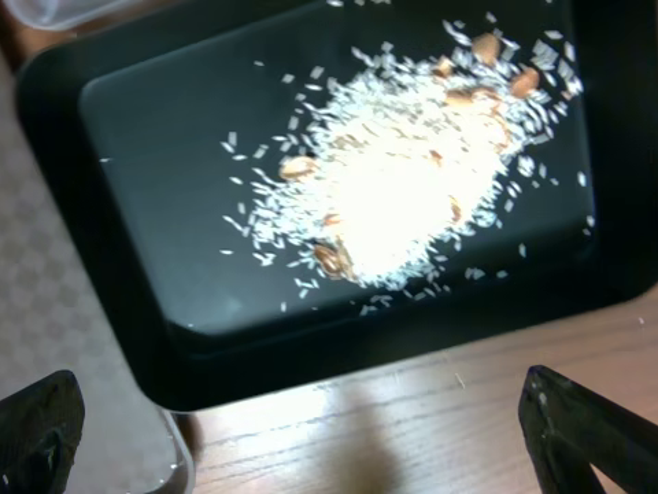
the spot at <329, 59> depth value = 22 centimeters
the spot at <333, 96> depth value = 23 centimeters
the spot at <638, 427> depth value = 7 centimeters
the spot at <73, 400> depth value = 9 centimeters
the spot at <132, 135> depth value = 23 centimeters
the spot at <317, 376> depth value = 23 centimeters
